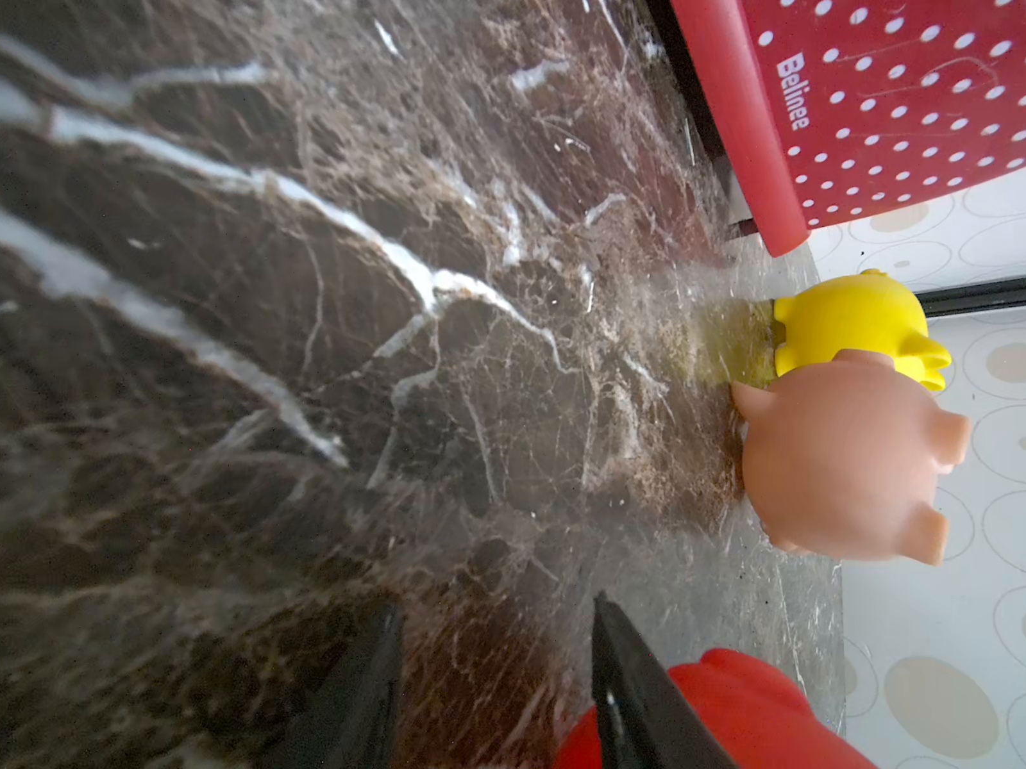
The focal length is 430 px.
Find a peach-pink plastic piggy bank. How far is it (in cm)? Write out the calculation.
Location: (852, 444)
Endpoints: (841, 557), (855, 350)
Span in pixels = sqrt((855 - 841)^2 + (557 - 350)^2) = 207 px
Actual span ≈ 11.6 cm
Distance = focal length * actual span / span in pixels = 430 * 11.6 / 207 = 24.1 cm
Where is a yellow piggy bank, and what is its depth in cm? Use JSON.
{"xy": [860, 311], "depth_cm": 35.7}
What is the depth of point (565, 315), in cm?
15.9
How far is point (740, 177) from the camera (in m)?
0.285
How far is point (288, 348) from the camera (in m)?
0.087
